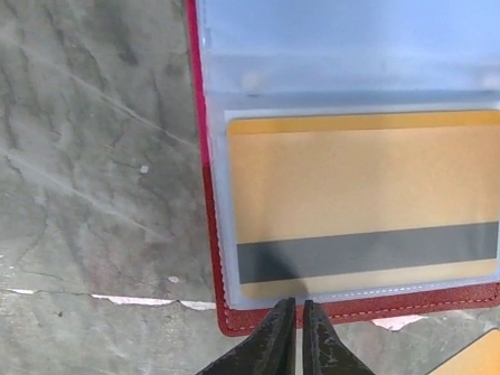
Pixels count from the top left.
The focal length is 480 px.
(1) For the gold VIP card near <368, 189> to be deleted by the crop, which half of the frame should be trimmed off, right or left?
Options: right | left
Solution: right
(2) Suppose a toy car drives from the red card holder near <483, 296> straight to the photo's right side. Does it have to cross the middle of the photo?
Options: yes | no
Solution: no
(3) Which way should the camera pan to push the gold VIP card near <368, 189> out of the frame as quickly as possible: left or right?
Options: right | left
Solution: left
